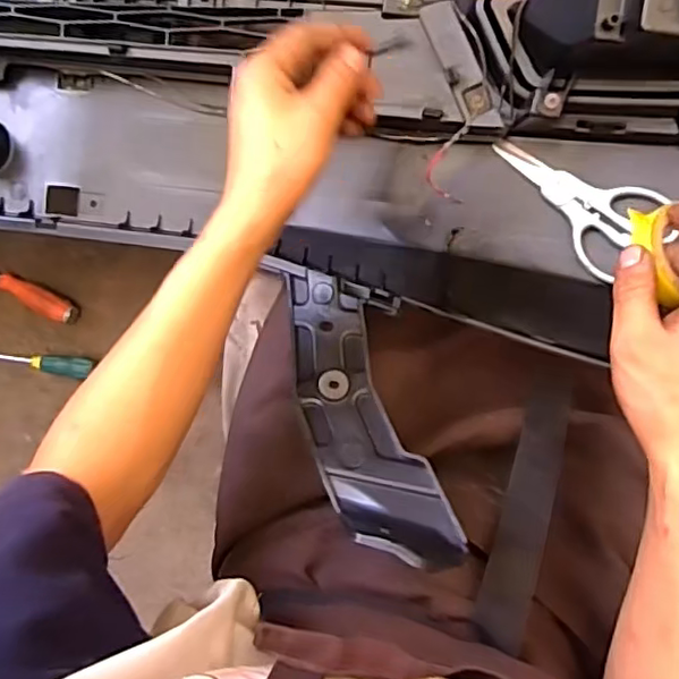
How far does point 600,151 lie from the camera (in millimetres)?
563

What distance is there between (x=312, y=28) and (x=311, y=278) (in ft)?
0.596

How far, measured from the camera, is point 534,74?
1.661ft

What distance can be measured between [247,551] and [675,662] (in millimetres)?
289

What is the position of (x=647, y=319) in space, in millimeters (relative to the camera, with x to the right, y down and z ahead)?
(173, -11, 381)

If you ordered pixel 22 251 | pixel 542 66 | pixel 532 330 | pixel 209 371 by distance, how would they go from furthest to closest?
pixel 22 251
pixel 532 330
pixel 542 66
pixel 209 371

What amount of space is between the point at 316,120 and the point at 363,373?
178mm

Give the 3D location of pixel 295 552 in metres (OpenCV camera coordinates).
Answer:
(-0.032, 0.152, 0.470)

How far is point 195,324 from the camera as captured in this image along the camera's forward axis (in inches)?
15.64

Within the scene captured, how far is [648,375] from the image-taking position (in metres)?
0.373

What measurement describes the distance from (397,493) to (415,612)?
7.9cm

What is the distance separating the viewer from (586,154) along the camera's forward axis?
56.8cm

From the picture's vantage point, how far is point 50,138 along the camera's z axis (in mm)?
632

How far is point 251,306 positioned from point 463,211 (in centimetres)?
20.0

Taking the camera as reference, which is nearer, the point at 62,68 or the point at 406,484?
the point at 406,484

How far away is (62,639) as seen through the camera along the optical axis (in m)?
0.261

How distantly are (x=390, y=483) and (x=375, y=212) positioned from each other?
0.870 feet

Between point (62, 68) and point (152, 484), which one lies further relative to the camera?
point (62, 68)

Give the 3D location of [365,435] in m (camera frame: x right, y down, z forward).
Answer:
(0.017, 0.065, 0.448)

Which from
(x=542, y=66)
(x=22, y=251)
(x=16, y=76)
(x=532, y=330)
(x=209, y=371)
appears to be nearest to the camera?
(x=209, y=371)

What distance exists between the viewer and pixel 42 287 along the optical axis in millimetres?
950

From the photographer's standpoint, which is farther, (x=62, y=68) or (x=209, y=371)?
(x=62, y=68)

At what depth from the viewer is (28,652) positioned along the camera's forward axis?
9.50 inches
